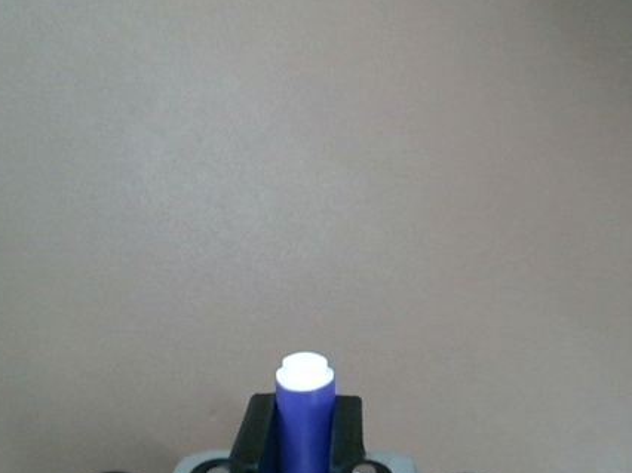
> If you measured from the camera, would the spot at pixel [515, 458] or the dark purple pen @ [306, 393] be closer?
The dark purple pen @ [306, 393] is closer to the camera.
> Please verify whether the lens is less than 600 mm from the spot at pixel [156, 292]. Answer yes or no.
Yes
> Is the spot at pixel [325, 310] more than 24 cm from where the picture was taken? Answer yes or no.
Yes
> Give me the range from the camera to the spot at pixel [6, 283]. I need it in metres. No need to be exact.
Depth: 0.31 m.
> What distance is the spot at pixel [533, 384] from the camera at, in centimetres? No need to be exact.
About 34 cm from the camera.
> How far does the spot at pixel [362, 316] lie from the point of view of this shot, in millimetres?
The spot at pixel [362, 316] sits about 335 mm away.
